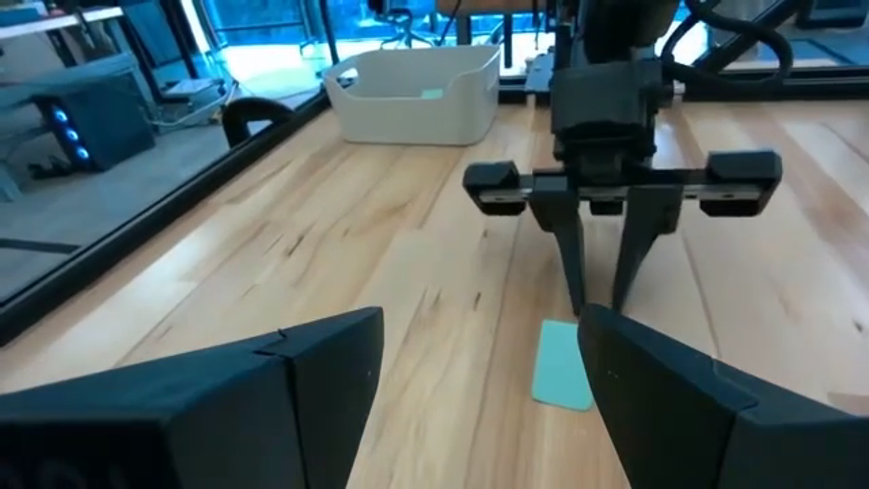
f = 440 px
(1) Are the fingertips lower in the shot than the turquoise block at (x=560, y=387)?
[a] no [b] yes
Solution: [a] no
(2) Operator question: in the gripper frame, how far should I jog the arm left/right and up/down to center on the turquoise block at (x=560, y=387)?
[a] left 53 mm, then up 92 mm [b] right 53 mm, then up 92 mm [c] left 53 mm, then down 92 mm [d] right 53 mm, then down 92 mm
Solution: [d] right 53 mm, then down 92 mm
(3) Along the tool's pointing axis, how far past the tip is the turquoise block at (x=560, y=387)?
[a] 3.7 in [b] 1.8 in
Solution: [a] 3.7 in
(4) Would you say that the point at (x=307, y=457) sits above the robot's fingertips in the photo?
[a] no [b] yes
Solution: [a] no
